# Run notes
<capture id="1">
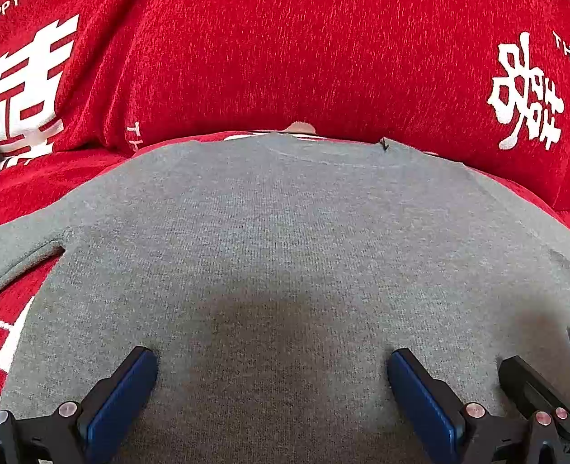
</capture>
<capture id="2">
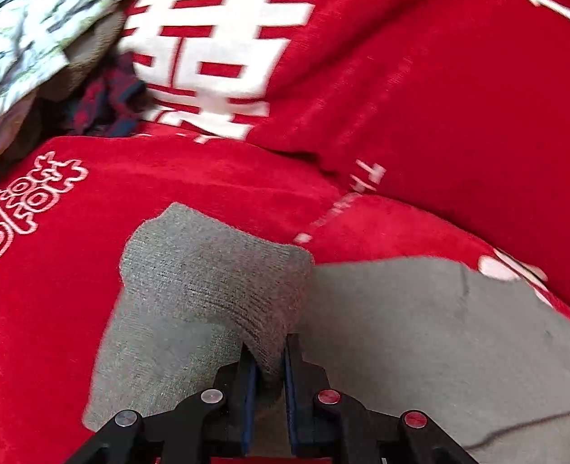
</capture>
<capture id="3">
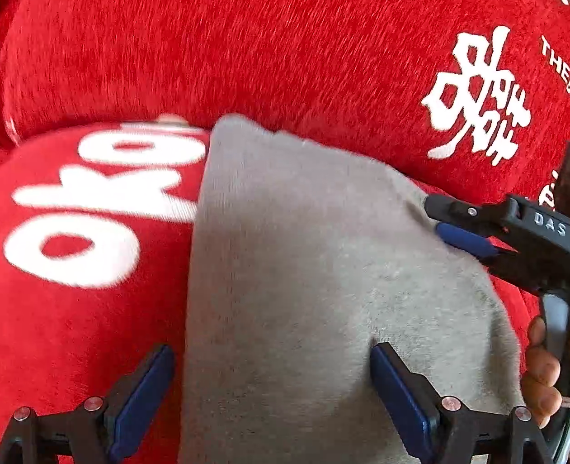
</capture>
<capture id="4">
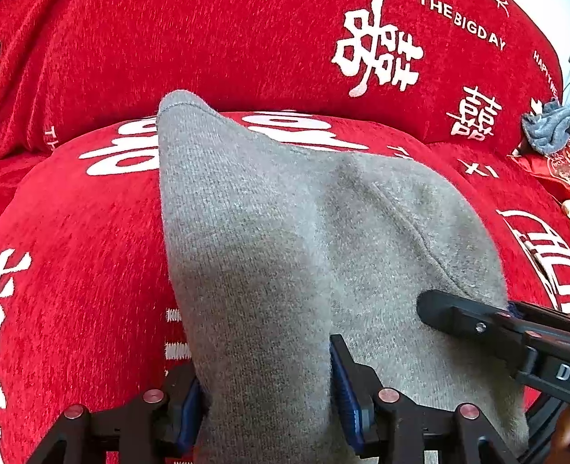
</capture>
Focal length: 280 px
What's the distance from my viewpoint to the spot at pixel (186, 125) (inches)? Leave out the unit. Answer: 6.2
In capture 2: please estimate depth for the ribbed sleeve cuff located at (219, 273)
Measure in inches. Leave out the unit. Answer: 4.4
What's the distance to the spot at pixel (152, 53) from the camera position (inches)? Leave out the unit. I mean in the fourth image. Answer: 12.7
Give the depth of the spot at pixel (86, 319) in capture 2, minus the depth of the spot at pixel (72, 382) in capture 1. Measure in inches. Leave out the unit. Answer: 3.1
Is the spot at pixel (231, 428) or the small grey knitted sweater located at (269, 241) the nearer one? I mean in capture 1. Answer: spot at pixel (231, 428)
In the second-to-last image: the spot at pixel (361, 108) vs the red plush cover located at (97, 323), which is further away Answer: spot at pixel (361, 108)
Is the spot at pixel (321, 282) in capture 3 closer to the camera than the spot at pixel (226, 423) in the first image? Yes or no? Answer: no
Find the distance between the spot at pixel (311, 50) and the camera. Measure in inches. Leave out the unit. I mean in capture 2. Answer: 10.0
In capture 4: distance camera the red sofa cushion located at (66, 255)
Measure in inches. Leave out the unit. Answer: 6.7
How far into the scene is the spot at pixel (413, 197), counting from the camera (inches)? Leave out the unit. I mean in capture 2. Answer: 11.5
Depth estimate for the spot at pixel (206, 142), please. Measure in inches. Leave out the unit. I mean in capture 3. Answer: 10.7
